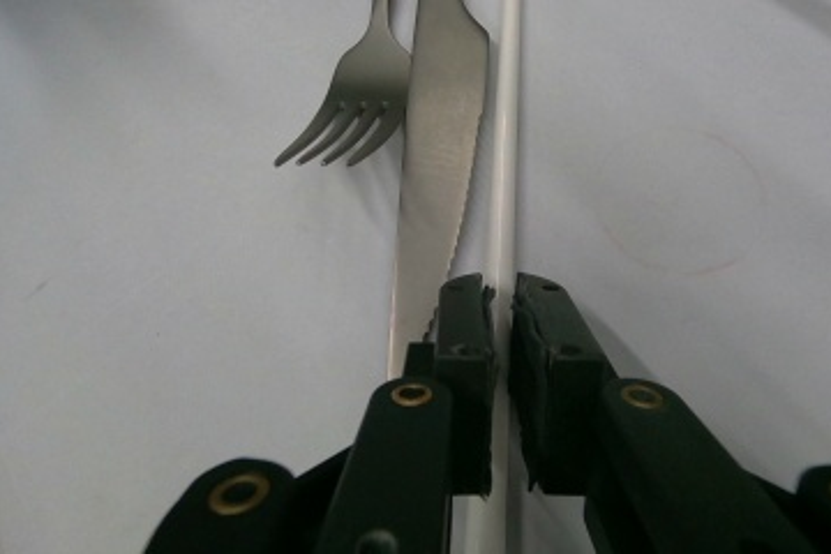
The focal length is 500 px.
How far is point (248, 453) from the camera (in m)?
0.111
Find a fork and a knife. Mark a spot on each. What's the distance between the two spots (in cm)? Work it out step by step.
Fork: pixel (368, 88), depth ≈ 13.6 cm
Knife: pixel (448, 68), depth ≈ 13.4 cm
Gap across the image ≈ 2.2 cm
Depth gap = 13.6 − 13.4 = 0.2 cm
Total distance = √(gap across the image² + depth gap²) = √(2.2² + 0.2²) = 2.2 cm
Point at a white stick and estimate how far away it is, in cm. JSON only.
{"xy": [485, 513], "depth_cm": 8.7}
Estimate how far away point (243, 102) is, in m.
0.142
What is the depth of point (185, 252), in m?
0.129
